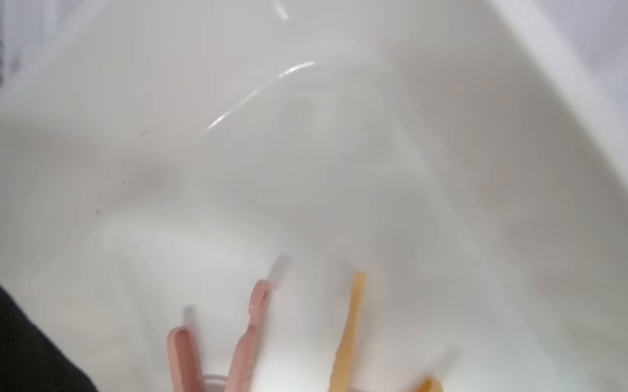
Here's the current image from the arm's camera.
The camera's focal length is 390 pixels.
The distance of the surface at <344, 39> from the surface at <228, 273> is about 86 mm.
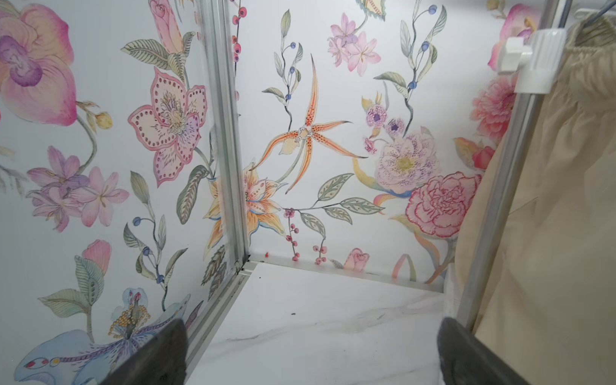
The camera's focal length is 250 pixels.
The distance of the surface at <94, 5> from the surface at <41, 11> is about 54 mm.
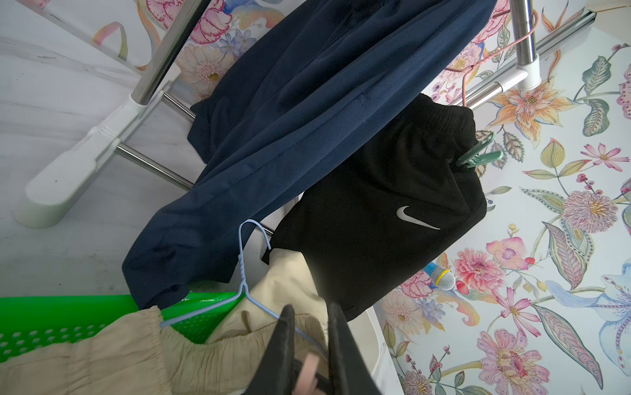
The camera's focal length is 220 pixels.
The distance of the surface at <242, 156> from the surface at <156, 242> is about 109 mm.
